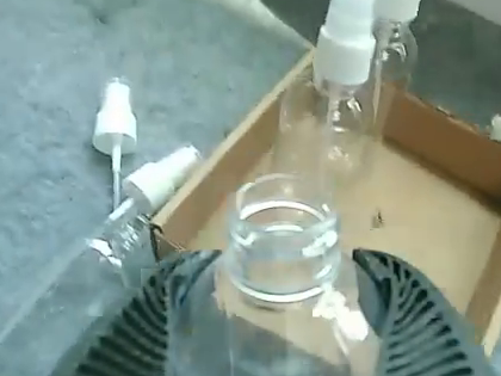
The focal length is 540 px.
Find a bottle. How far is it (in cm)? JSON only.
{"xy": [273, 345], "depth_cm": 10.2}
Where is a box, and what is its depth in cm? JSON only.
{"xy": [456, 202], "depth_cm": 31.8}
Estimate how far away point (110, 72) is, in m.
0.338
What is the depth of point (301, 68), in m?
0.308
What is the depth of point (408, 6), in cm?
23.3
